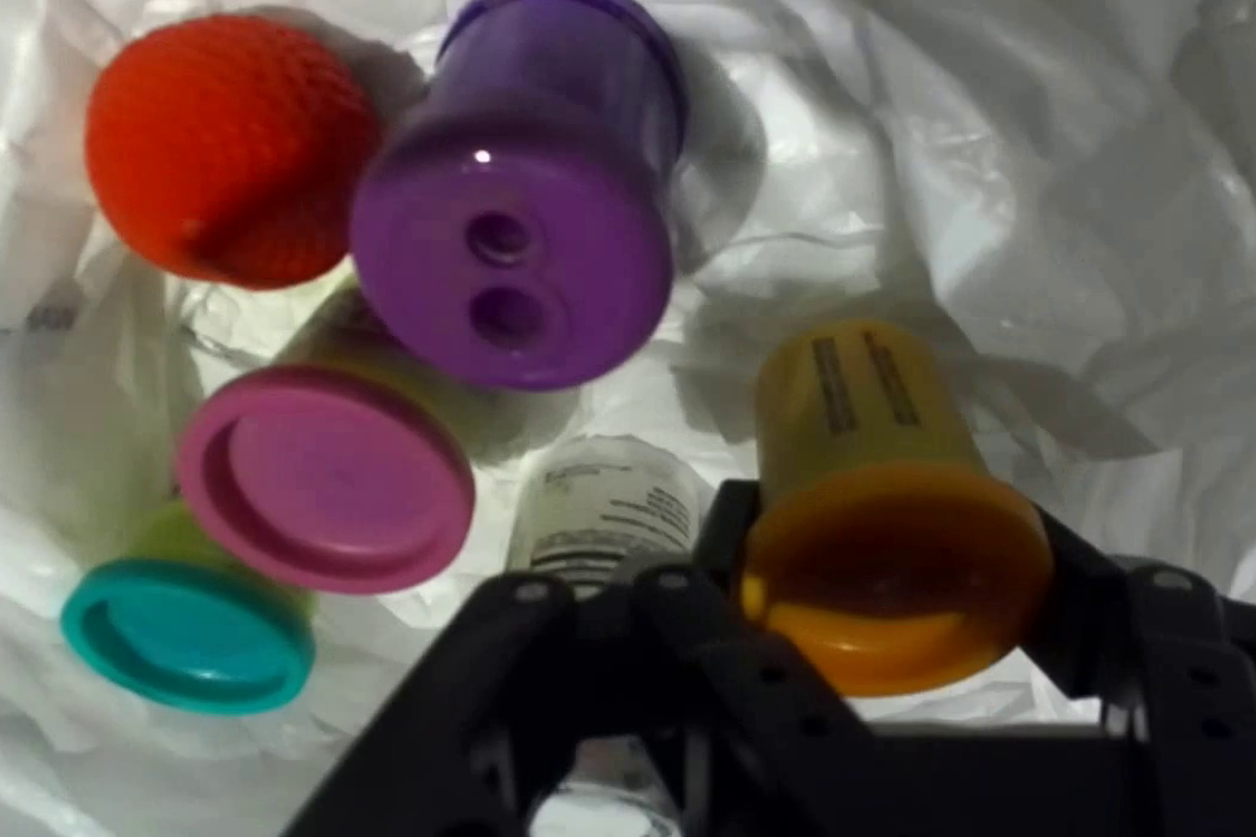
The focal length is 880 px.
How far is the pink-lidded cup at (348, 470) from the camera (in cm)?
15.8
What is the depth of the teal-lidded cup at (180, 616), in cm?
18.6
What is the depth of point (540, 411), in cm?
21.0
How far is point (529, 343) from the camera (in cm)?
13.0
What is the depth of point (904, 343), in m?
0.171
